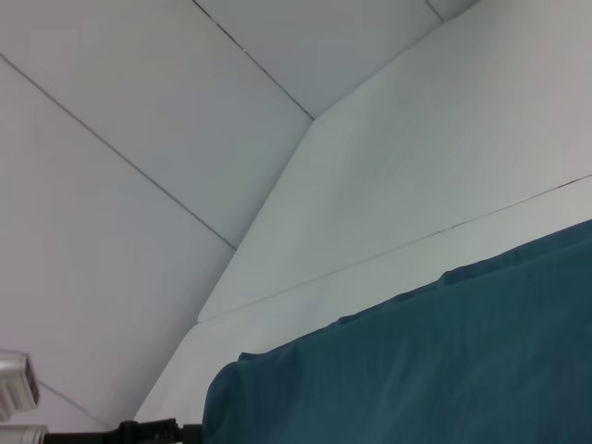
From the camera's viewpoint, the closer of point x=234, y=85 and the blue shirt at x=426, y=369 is the blue shirt at x=426, y=369.
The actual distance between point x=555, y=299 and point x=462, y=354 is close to 3 inches.
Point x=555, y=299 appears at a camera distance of 14 inches.
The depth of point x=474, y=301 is 17 inches.
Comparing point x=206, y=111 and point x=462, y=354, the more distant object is point x=206, y=111.
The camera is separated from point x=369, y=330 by 21 inches.
